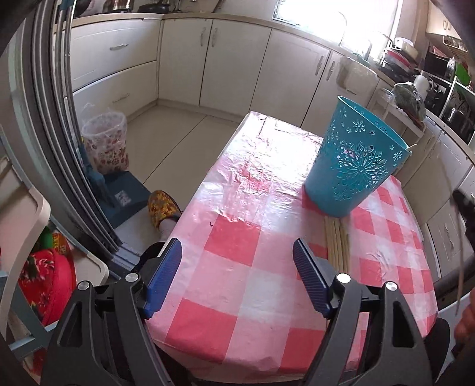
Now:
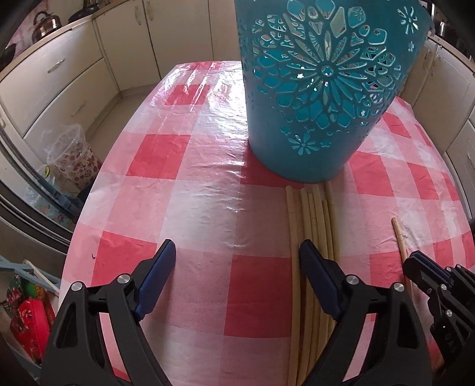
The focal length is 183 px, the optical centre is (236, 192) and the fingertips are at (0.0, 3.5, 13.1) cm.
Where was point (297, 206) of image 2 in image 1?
[330, 227]
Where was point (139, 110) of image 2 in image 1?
[235, 141]
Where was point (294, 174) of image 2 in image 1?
[326, 209]
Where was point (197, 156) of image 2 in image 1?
[278, 186]
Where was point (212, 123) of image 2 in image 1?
[284, 169]
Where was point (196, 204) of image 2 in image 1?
[280, 211]
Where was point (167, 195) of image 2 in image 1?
[264, 202]
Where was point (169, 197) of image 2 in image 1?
[265, 204]
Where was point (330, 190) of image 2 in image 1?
[342, 223]
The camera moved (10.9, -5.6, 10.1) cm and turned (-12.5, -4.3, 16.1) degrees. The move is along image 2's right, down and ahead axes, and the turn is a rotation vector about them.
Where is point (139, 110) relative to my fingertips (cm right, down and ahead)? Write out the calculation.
In image 1: (235, 141)
Lens distortion: too large to triangulate
Depth by eye ~ 19.8 cm
Right of the camera ~ -12.6 cm
Down from the camera ~ -10.7 cm
Offset = (right, down, depth) - fingertips = (-12.6, -10.7, 19.8) - (0.0, 3.5, 13.1) = (-12.6, -14.2, 6.7) cm
Is that point where the fingertips would close? no
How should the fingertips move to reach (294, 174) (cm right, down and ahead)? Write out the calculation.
In image 1: (326, 209)
Lens distortion: too large to triangulate
Depth by eye ~ 14.1 cm
Right of the camera ~ 4.6 cm
Down from the camera ~ -1.5 cm
Offset = (right, down, depth) - fingertips = (4.6, -1.5, 14.1) - (0.0, 3.5, 13.1) = (4.6, -5.0, 1.0) cm
Is that point where the fingertips would close? no
